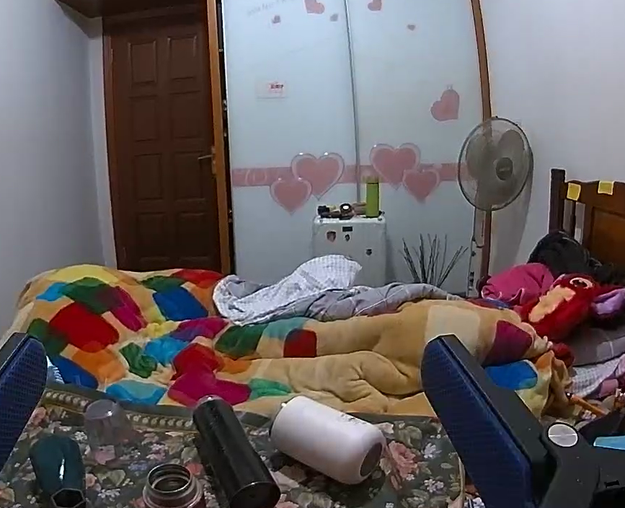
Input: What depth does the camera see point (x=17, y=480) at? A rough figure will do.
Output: Approx. 0.45 m.
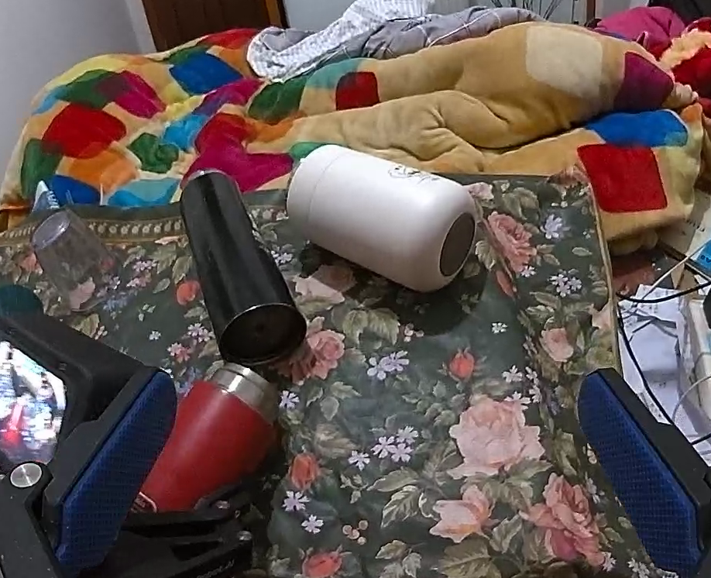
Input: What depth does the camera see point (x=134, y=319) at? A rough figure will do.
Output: Approx. 0.39 m.
